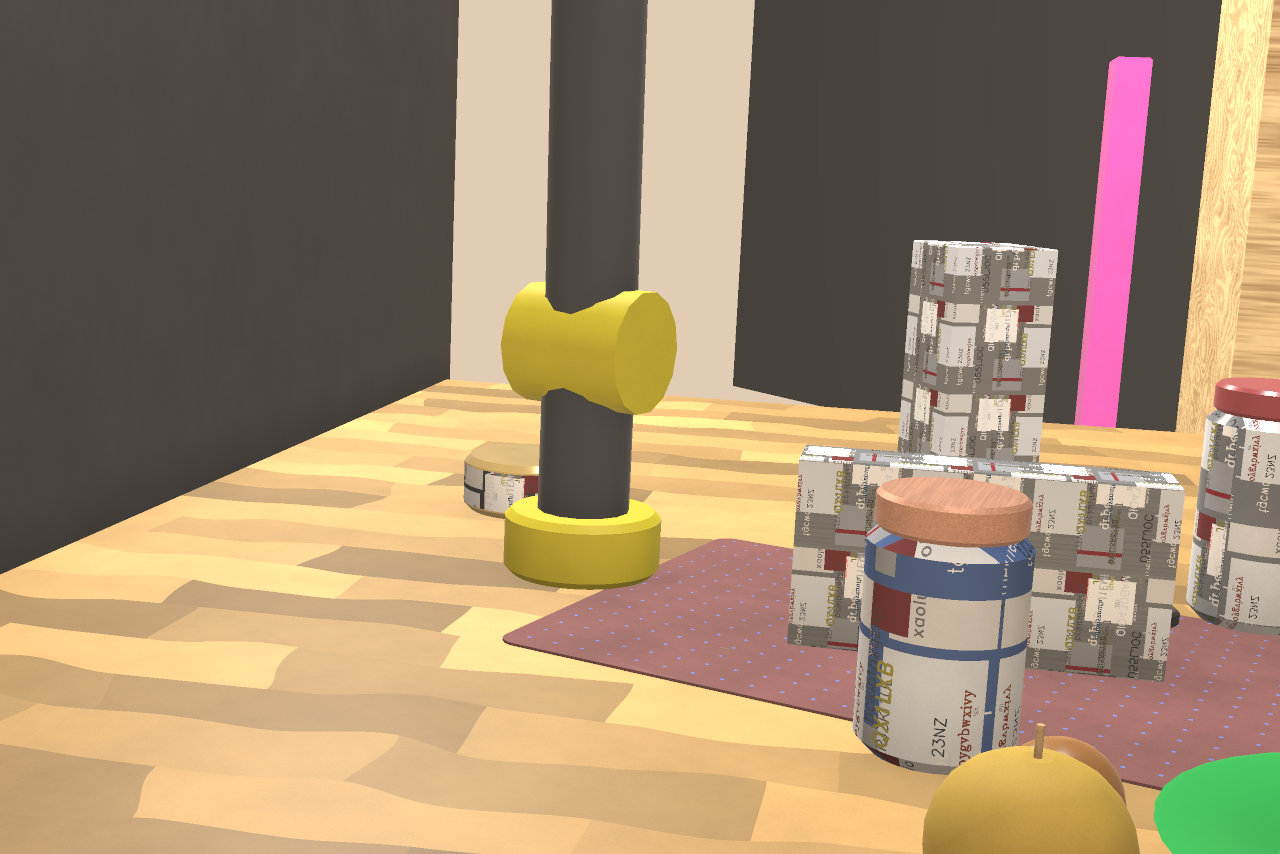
Looking at this photo, what's the depth of the box at pixel 977,349? Approximately 957 millimetres.
Identify the one closer to the camera: the spot at 1257,229 or the jar at pixel 943,622. The jar at pixel 943,622.
So how far away from us is the spot at 1129,831 in this picture? Approximately 436 millimetres.
Who is nearer to the camera, the spot at 343,499 or the spot at 1075,44? The spot at 343,499.
